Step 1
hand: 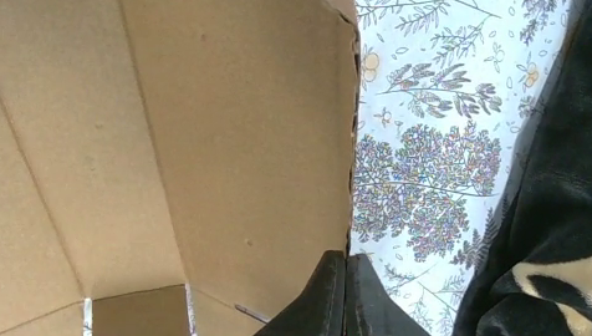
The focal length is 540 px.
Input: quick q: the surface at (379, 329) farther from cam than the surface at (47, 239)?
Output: No.
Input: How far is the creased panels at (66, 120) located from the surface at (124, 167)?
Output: ~33 millimetres.
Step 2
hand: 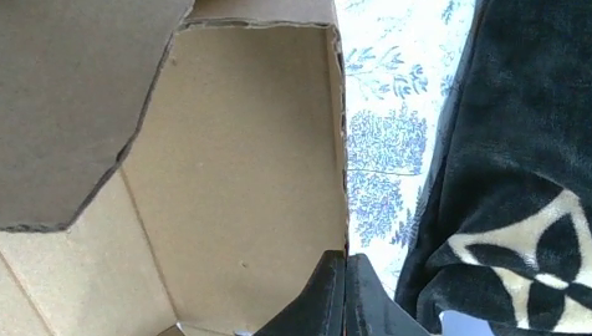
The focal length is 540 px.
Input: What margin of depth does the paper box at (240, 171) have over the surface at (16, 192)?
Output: ~89 millimetres.
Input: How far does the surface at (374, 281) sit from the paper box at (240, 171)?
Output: ~70 millimetres.
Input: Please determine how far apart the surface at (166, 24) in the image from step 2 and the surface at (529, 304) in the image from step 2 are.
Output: ~383 millimetres.
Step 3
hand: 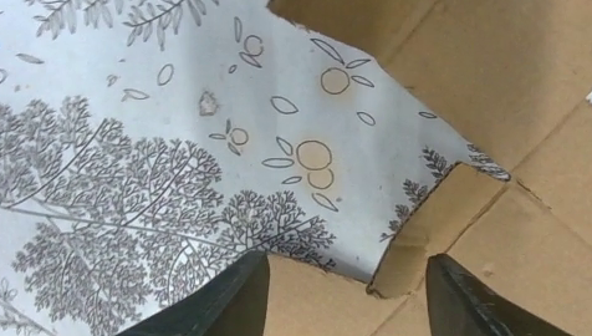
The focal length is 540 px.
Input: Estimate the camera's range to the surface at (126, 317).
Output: ~204 millimetres.
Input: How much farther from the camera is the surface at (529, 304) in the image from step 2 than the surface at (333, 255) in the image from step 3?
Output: 213 millimetres.
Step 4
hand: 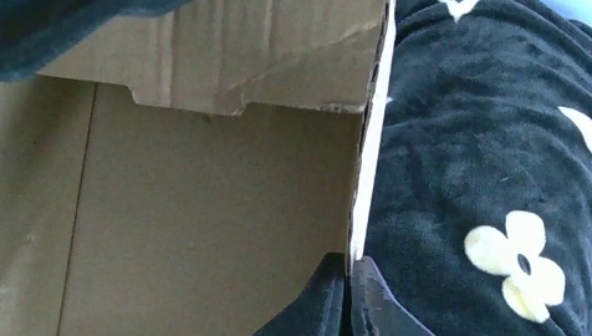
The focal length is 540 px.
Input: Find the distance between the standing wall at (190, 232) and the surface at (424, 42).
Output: ~442 millimetres.
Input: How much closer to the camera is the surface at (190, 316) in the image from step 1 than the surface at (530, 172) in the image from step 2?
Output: 95 millimetres.
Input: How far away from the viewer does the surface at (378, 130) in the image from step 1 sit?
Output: ~331 millimetres.
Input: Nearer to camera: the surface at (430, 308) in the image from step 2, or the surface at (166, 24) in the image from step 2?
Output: The surface at (166, 24) in the image from step 2.
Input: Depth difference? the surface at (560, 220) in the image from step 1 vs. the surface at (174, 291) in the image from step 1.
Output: ~81 millimetres.
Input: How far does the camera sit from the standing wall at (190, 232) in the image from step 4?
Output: ~184 millimetres.
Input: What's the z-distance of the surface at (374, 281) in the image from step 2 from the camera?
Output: ~117 millimetres.
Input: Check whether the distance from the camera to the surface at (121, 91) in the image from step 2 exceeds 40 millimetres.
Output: Yes.
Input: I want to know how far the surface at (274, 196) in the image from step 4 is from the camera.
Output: ~174 millimetres.
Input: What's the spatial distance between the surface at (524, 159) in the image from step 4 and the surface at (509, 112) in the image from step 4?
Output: ~48 millimetres.
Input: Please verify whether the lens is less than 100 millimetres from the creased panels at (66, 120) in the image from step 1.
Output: No.
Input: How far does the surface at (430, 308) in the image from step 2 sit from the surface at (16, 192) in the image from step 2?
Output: ~403 millimetres.
